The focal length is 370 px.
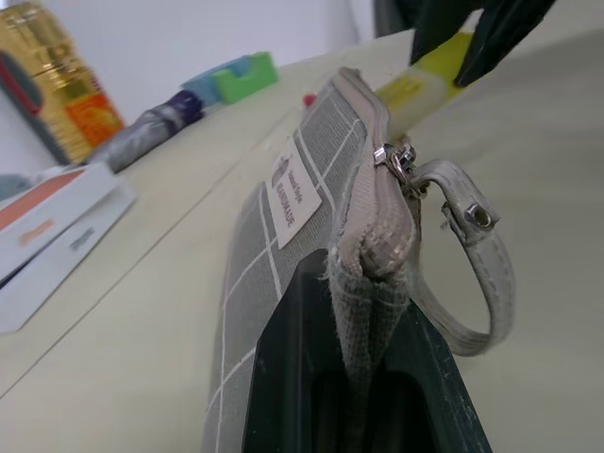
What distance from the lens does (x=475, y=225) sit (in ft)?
0.232

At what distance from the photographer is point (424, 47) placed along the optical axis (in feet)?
0.620

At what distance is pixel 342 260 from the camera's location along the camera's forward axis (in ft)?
0.200

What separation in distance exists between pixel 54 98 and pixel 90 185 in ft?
0.861

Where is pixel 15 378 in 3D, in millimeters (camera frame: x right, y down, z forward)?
(-160, 85, 207)

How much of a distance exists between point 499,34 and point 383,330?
5.81 inches

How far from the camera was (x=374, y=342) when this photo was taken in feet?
0.199

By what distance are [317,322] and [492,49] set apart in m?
0.152

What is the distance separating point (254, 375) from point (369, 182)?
0.046 metres

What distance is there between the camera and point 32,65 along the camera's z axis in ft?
1.581

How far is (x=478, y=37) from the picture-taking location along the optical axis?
0.159 meters

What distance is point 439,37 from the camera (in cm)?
18.5

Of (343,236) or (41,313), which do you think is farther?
(41,313)

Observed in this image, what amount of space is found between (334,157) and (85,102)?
0.511m

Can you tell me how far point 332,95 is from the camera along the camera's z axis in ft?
0.516

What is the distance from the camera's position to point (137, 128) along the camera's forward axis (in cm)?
51.7

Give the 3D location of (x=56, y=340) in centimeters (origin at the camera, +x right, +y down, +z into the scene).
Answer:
(-15.0, 6.9, 22.6)

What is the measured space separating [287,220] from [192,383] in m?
0.078

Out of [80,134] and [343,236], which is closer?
[343,236]

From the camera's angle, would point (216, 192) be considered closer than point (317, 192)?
No

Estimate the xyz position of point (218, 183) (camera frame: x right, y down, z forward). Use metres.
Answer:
(-0.074, -0.040, 0.334)

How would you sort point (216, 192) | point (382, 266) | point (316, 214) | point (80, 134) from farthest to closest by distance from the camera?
point (80, 134), point (216, 192), point (316, 214), point (382, 266)

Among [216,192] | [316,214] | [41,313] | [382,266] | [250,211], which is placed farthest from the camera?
[216,192]
